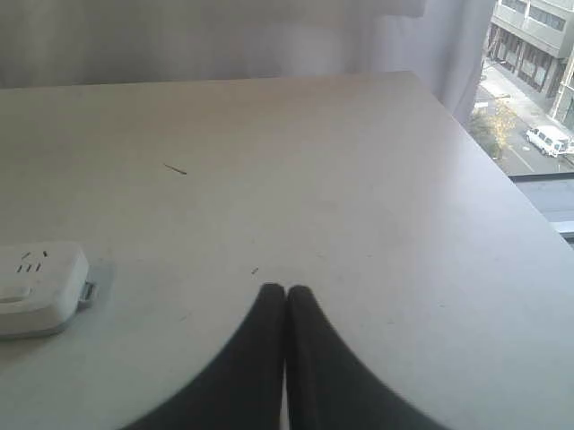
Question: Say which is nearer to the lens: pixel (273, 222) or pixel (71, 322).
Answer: Pixel (71, 322)

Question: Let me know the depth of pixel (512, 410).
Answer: 24.9 cm

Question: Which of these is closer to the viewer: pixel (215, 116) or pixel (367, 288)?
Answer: Pixel (367, 288)

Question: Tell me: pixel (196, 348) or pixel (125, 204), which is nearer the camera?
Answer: Pixel (196, 348)

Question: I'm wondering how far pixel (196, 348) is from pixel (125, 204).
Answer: 19.1 cm

